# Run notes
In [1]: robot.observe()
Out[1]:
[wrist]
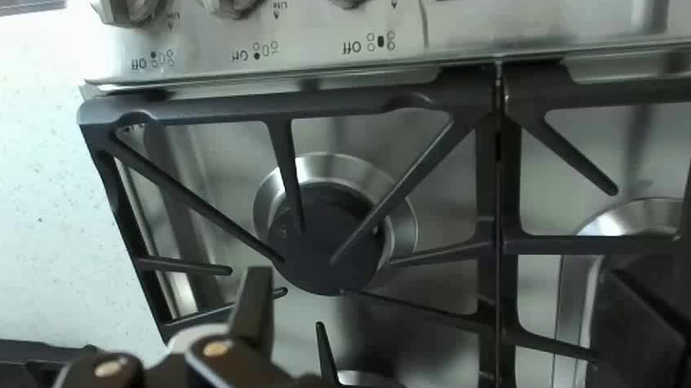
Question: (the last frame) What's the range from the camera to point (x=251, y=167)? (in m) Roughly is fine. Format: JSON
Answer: {"value_m": 0.47}

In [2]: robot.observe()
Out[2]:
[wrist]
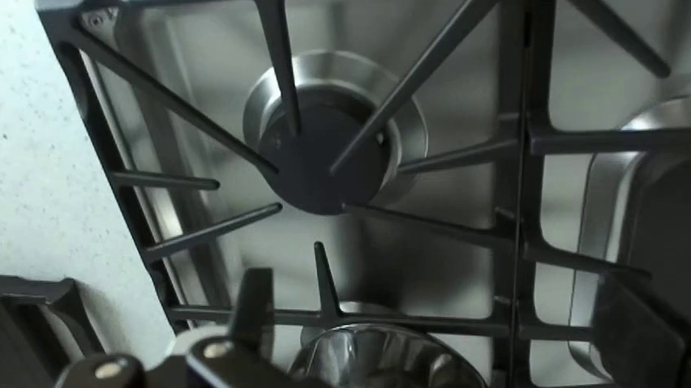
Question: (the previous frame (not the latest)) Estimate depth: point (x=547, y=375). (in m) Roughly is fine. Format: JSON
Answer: {"value_m": 0.49}

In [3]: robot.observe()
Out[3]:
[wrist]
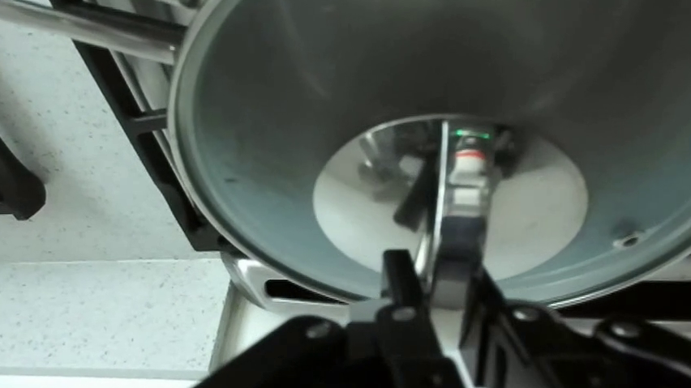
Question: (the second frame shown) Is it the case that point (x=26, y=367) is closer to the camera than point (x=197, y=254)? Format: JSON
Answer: {"value": false}

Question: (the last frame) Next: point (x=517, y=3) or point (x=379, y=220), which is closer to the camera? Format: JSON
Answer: {"value": "point (x=517, y=3)"}

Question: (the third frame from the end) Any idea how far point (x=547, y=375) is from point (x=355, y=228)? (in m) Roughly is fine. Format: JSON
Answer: {"value_m": 0.22}

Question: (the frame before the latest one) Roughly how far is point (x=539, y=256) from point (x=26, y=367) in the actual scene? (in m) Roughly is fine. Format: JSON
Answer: {"value_m": 0.53}

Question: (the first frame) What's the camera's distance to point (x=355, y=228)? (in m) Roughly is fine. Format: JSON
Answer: {"value_m": 0.41}

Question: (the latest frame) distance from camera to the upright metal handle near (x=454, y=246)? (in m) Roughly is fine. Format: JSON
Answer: {"value_m": 0.16}

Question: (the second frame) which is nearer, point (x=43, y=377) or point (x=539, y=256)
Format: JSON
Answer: {"value": "point (x=539, y=256)"}

